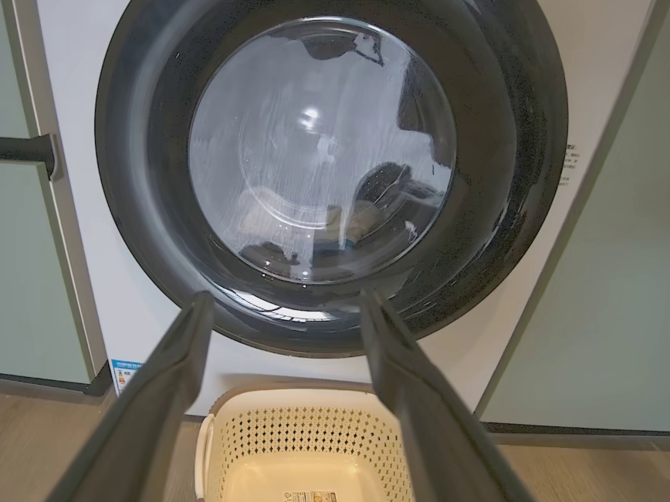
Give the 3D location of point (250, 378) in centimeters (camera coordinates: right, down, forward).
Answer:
(-13.6, 20.7, 60.1)

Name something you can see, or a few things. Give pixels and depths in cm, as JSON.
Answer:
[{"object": "door", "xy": [504, 207], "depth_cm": 42.1}]

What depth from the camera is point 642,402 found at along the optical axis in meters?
0.656

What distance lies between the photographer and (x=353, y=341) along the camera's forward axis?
1.611 feet

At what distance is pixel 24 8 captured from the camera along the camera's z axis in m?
0.329

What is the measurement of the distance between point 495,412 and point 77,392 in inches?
29.93

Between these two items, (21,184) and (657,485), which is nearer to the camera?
(21,184)

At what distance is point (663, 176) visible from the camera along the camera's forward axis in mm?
452

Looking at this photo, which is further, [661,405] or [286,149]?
[661,405]

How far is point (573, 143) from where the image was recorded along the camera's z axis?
42.6 centimetres

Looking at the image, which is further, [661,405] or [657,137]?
[661,405]

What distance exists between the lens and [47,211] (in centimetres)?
44.3

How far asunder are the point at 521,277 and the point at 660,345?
0.875 feet

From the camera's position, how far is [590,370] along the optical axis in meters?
0.609

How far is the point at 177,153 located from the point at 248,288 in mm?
186

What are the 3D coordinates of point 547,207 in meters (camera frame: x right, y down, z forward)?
(0.215, -0.044, 0.409)

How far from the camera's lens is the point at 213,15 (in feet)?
1.085

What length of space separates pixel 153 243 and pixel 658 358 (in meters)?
0.737
